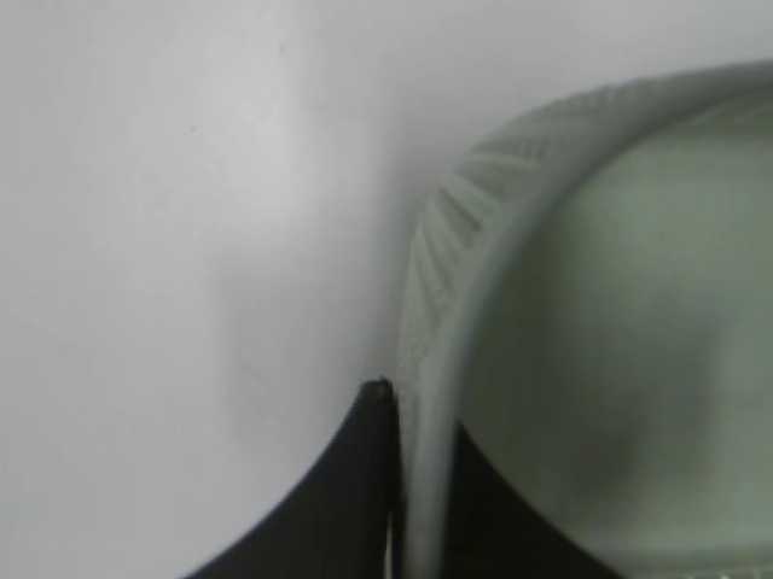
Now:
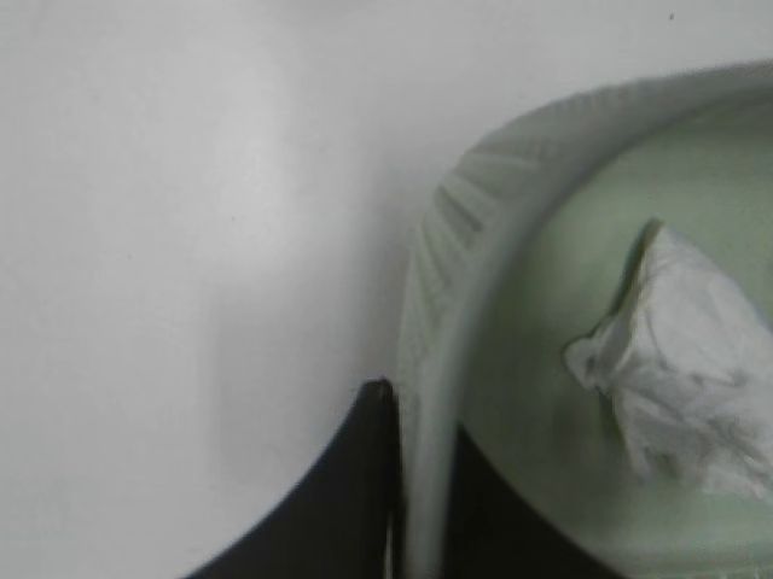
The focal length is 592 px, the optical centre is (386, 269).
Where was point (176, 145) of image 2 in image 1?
[121, 51]
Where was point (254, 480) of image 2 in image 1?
[232, 406]
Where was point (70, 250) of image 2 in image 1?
[21, 171]
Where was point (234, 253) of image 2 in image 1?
[193, 170]
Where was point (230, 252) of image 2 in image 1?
[188, 168]
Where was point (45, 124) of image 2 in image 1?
out of view
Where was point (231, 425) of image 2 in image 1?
[204, 350]
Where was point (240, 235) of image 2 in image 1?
[198, 150]
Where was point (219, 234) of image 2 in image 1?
[175, 149]
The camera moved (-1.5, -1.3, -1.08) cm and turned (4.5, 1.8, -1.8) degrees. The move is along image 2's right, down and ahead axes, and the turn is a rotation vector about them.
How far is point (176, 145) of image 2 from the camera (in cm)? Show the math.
Match in image 1: (121, 51)
Lens distortion: small
Corrected for the turn = (121, 51) rotated by (-4.5, -1.8, 1.8) degrees = (112, 91)
Disparity in x = 112 - 176 = -64 px
Pixels from centre = 112 - 386 = -274 px
Depth = (focal length · move right - pixels from centre · move ahead) / disparity = (592 · (-1.5) - (-274) · (-1.08)) / (-64) = (-888 - 295.92) / (-64) = -1183.92 / (-64) = 18.5 cm
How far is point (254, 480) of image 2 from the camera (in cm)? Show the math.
Match in image 1: (232, 406)
Lens distortion: small
Corrected for the turn = (232, 406) rotated by (-4.5, -1.8, 1.8) degrees = (203, 452)
Disparity in x = 203 - 254 = -51 px
Pixels from centre = 203 - 386 = -183 px
Depth = (focal length · move right - pixels from centre · move ahead) / disparity = (592 · (-1.5) - (-183) · (-1.08)) / (-51) = (-888 - 197.64) / (-51) = -1085.64 / (-51) = 21.3 cm
